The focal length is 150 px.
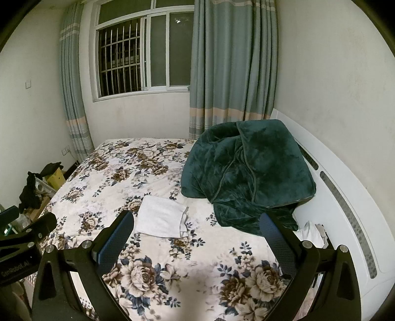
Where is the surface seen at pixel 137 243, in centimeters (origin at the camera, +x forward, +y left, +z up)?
(70.5, 31.4, -40.5)

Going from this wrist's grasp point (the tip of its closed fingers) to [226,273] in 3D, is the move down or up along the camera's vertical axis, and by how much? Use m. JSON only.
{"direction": "down", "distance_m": 0.470}

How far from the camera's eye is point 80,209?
32.48 inches

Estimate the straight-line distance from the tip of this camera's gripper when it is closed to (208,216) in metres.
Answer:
0.797

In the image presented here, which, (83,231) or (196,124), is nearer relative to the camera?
(83,231)

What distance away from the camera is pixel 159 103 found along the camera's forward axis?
5.181 ft

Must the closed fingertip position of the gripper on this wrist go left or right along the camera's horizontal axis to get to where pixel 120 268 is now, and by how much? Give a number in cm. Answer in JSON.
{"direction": "left", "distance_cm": 37.8}

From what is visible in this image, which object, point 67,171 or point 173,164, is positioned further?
point 67,171

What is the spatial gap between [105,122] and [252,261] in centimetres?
217.2

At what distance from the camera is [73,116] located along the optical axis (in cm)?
148.0

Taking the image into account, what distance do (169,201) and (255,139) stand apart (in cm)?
70.5

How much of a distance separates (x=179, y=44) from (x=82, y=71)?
137.7 cm

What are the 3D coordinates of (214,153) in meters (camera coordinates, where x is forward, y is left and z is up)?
(1.063, -0.129, 0.107)

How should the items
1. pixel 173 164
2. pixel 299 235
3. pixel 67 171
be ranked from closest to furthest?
pixel 299 235
pixel 173 164
pixel 67 171

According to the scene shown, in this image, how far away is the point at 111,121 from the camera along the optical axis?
1.729 m

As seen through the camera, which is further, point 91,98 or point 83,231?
point 91,98

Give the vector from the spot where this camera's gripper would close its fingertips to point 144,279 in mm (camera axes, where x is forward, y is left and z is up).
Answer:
(420, 242, -489)

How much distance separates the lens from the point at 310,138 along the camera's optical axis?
2.378 ft

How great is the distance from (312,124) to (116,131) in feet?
6.875

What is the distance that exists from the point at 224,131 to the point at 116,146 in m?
1.121

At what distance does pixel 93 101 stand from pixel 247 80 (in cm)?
191.9

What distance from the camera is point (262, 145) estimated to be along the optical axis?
36.77 inches

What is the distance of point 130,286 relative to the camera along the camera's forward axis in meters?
0.508

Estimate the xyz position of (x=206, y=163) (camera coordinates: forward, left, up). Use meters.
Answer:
(1.052, -0.075, 0.035)

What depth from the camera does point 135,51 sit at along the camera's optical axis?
1517mm

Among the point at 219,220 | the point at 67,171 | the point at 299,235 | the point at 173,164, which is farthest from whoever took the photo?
the point at 67,171

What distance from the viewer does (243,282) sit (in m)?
0.552
